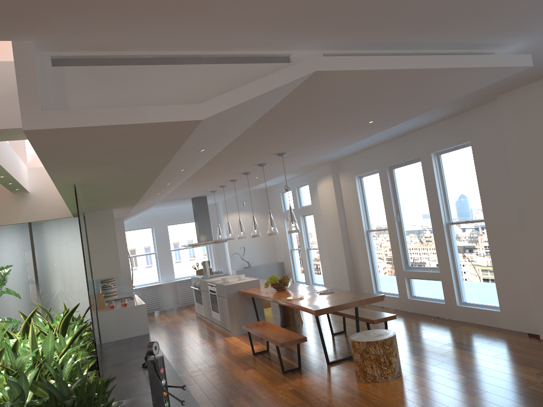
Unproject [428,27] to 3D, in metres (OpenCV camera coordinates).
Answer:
(0.97, -1.08, 2.90)

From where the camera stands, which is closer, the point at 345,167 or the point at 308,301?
the point at 308,301

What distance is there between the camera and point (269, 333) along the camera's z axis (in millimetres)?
5683

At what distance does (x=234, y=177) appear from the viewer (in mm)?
7540

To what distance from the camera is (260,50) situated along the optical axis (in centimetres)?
285

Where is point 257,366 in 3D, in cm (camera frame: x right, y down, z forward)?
(-17, 198, 569)

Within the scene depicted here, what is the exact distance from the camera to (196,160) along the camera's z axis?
15.4ft

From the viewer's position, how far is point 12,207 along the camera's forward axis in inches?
276

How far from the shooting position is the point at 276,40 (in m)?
2.74

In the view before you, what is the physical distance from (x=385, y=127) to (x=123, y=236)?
615 centimetres

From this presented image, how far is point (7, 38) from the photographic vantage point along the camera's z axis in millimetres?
2237

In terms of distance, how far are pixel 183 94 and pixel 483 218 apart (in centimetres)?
451

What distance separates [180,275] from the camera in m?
12.3

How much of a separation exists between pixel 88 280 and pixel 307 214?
22.7 feet

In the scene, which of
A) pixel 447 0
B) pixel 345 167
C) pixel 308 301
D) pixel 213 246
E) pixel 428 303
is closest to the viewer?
pixel 447 0

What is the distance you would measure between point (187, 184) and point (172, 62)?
190 inches

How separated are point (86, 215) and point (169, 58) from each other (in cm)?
473

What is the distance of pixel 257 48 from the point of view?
2820mm

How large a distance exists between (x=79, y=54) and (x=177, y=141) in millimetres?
770

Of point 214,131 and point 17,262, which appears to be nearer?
point 214,131

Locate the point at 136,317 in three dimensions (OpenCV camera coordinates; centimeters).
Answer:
(-198, 168, 691)

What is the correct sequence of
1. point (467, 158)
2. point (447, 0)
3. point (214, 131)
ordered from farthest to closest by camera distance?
point (467, 158) → point (214, 131) → point (447, 0)
